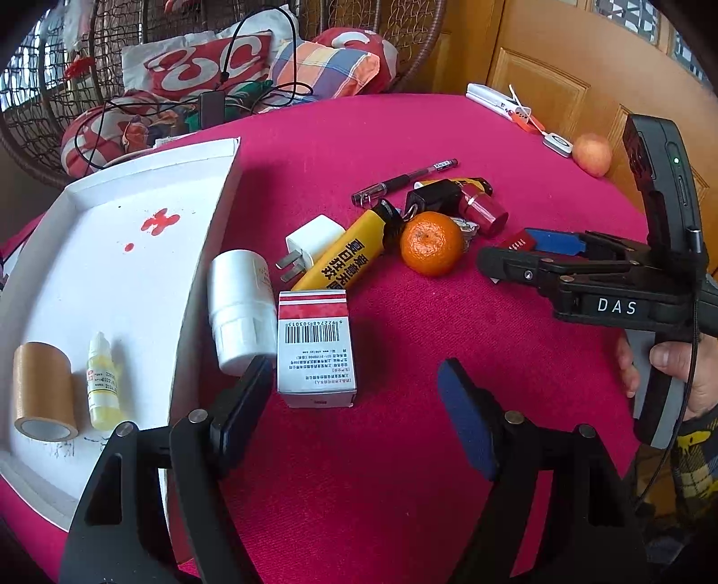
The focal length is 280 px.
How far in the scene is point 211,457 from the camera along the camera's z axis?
0.197 ft

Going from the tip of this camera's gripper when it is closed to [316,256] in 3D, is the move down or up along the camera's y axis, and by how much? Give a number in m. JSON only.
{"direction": "up", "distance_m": 0.056}

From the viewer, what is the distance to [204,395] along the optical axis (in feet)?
0.404

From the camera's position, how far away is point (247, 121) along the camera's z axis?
32.3 cm

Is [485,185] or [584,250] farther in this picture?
[485,185]

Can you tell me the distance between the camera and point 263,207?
21.0cm

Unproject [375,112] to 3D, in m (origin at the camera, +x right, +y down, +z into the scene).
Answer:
(0.031, -0.272, 0.351)

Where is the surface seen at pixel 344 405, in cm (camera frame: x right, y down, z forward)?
(-0.5, 5.3, 12.5)

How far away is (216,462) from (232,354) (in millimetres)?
56

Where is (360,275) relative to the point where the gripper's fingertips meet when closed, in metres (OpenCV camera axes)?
(0.003, -0.046, 0.031)

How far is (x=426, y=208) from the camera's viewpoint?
18.8cm

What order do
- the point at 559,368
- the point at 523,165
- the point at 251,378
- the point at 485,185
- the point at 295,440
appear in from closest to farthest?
the point at 251,378 < the point at 295,440 < the point at 559,368 < the point at 485,185 < the point at 523,165

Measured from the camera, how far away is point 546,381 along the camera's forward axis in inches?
5.45

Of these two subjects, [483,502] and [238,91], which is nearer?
[483,502]

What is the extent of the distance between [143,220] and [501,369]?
30.7 cm

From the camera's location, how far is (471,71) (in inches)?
18.88

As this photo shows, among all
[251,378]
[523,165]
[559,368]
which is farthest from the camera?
[523,165]

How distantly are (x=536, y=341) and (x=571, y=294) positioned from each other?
0.075 metres

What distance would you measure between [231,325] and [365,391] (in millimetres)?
73

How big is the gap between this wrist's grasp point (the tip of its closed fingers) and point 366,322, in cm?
3.3

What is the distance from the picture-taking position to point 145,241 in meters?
0.179

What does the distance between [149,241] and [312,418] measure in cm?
19.1

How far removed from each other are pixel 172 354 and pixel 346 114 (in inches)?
14.61

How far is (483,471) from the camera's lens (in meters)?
0.060

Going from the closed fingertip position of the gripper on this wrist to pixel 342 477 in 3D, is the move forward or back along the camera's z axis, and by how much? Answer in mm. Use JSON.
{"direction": "back", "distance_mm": 22}

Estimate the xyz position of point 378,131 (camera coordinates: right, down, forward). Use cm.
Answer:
(3.0, -20.7, 30.8)

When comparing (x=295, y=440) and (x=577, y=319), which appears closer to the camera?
(x=577, y=319)
